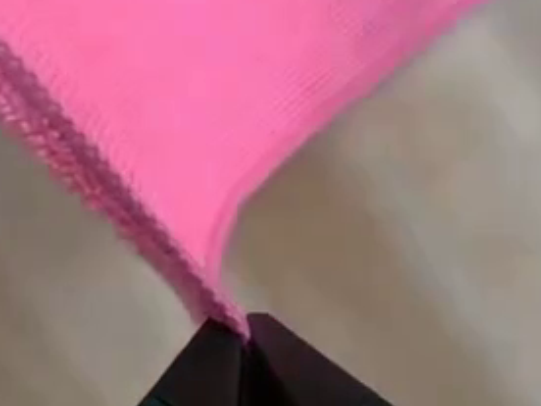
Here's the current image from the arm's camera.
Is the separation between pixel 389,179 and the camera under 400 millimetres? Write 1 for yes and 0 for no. 1
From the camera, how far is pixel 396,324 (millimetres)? The camera sees pixel 396,324 at a depth of 211 millimetres.
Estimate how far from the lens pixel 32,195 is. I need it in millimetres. The distance between the camera and pixel 32,195 comes out to 197 millimetres.
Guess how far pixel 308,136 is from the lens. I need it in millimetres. Pixel 308,136 sits 203 millimetres from the camera.
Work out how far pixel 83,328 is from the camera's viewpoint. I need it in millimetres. The distance from the camera to pixel 83,328 is 203 millimetres.
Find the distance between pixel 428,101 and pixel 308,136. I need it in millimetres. The vector from pixel 428,101 to pixel 308,136 has a length of 38 millimetres.
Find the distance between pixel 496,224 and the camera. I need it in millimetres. Seen from the camera, pixel 496,224 lies at a depth of 211 millimetres.
